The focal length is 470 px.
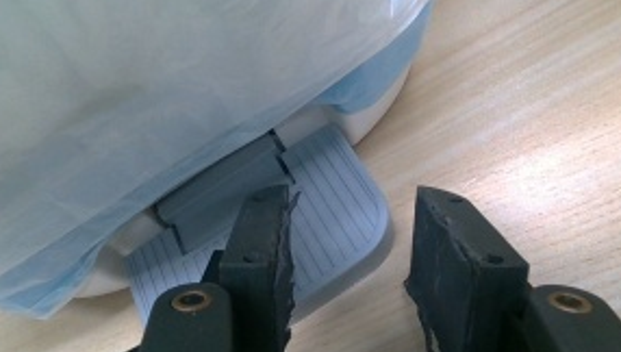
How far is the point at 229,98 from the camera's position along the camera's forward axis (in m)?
0.089

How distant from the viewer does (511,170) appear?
0.117 meters

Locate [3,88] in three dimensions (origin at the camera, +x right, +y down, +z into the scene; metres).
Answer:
(-0.038, -0.011, 0.059)

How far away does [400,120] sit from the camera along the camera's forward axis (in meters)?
0.139

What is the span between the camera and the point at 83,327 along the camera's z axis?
13.9 cm

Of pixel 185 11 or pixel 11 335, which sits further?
pixel 11 335

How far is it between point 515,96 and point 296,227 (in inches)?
2.72

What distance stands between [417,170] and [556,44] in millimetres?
54

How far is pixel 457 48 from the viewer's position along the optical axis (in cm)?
14.6

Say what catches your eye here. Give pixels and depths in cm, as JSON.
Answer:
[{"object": "ribbed grey pedal", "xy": [344, 218], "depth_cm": 11.4}]

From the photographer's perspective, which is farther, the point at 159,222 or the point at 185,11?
the point at 159,222

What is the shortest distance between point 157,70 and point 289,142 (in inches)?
2.14

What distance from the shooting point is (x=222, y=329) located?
0.061m

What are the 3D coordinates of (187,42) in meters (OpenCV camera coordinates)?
(-0.018, -0.020, 0.072)

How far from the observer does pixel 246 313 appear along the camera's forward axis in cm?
7.2

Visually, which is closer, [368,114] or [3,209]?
[3,209]

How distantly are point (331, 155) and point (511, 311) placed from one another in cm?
6.4

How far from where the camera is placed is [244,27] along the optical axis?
0.074 m
